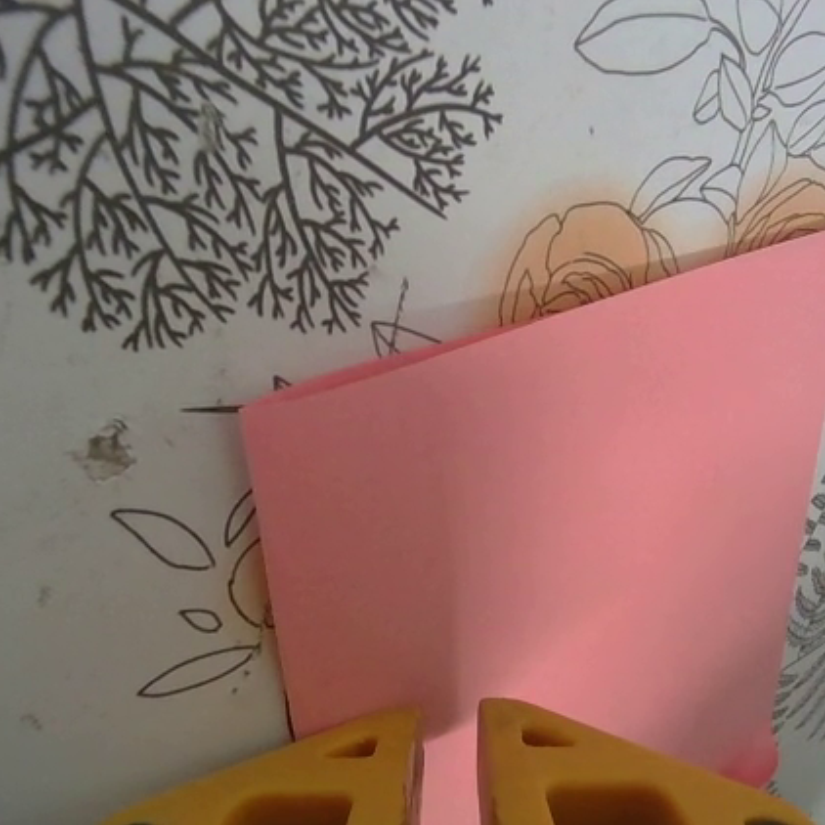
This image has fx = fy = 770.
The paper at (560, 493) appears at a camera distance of 0.09 m.
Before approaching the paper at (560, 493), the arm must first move 0.01 m right and 0.03 m up.
